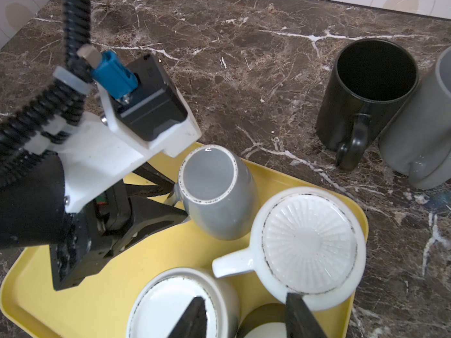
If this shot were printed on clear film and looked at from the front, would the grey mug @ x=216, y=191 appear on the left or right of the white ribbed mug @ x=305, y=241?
left
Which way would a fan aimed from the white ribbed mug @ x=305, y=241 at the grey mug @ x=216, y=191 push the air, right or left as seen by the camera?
left
